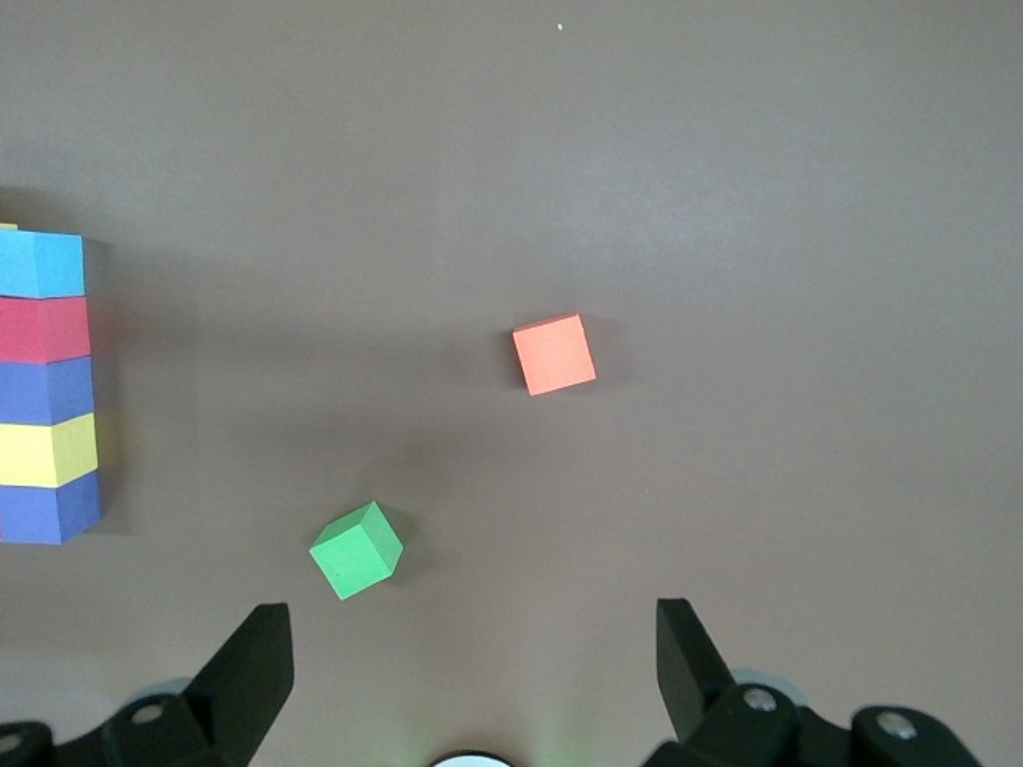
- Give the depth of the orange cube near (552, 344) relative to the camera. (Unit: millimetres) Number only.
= 556
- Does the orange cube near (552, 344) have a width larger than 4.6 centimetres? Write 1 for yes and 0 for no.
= 1
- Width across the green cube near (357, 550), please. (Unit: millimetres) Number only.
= 77
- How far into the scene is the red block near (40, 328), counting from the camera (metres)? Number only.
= 0.564
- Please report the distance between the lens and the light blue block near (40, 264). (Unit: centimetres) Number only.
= 55.8
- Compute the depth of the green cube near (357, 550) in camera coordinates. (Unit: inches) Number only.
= 23.6
